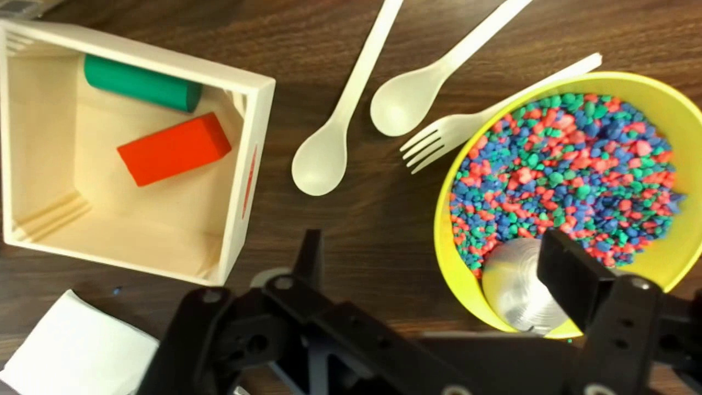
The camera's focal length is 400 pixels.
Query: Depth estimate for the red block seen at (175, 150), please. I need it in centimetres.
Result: Approx. 26.2 centimetres
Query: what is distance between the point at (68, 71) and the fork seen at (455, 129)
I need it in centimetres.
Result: Approx. 26.4 centimetres
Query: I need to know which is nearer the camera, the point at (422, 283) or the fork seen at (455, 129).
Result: The fork seen at (455, 129)
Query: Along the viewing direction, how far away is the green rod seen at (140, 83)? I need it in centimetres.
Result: Approx. 24.7 centimetres
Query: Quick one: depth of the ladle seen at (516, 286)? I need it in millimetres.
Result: Approx. 270 millimetres
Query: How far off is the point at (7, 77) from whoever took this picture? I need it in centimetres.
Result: Approx. 21.7 centimetres
